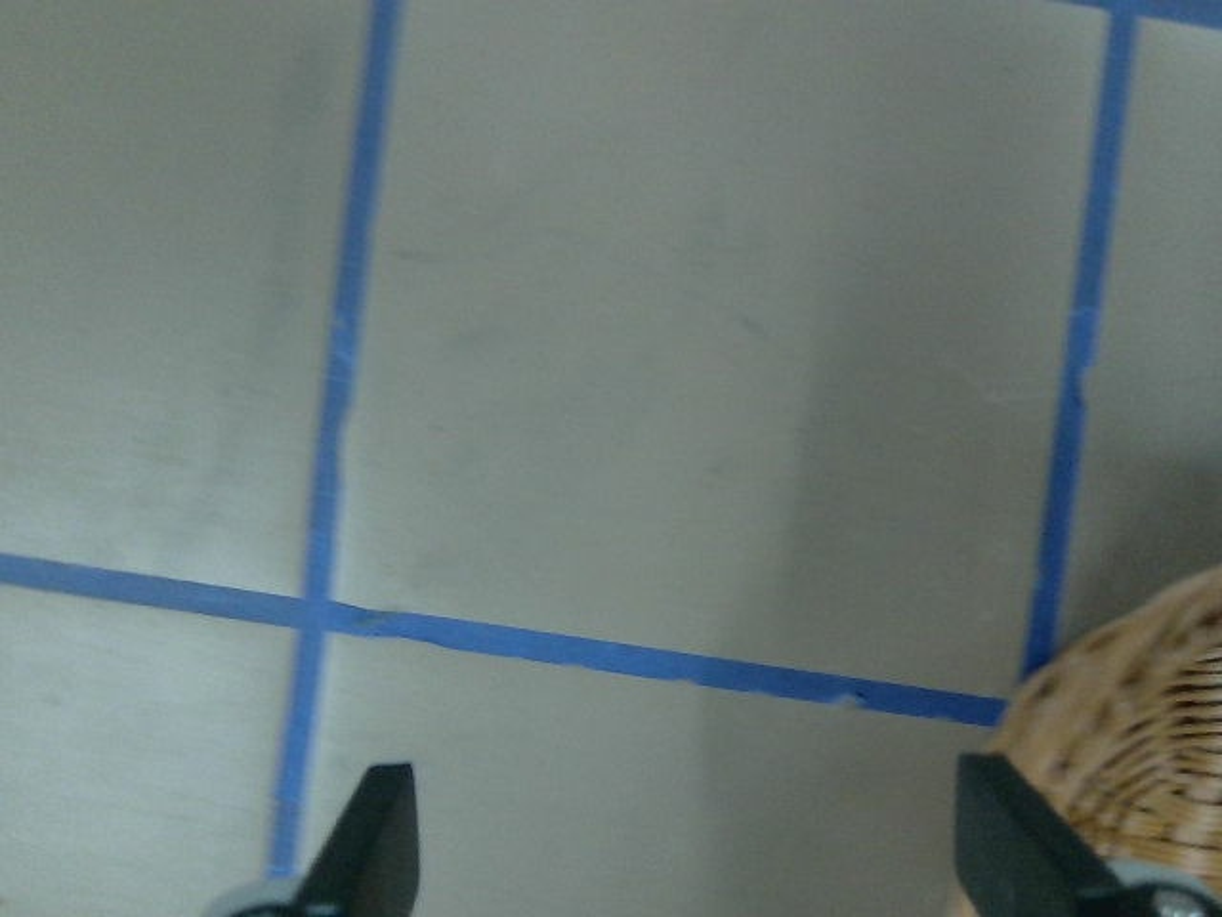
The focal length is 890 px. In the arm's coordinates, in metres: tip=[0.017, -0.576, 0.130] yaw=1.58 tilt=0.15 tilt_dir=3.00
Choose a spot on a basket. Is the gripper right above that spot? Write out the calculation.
Basket: pixel (1114, 730)
Going straight down, the gripper lands at: (644, 650)
Offset right in the picture ≈ 0.110 m
Offset up in the picture ≈ -0.010 m
Picture right, in the arm's axes = (cos(yaw), sin(yaw)) = (cos(1.58), sin(1.58)) = (-0.009, 1.000)
Picture up, in the arm's axes = (-sin(yaw), cos(yaw)) = (-1.000, -0.009)
Move = offset right × picture right + offset up × picture up = 0.110 × (-0.009, 1.000) + (-0.010) × (-1.000, -0.009) = (0.009, 0.110) m
Target = tip + move = (0.017, -0.576) + (0.009, 0.110) = (0.026, -0.466) m
Distance to move = √(0.009² + 0.110²) = 0.110 m
Lined up (within 0.02 m)? 0.110 ≥ 0.02, so no
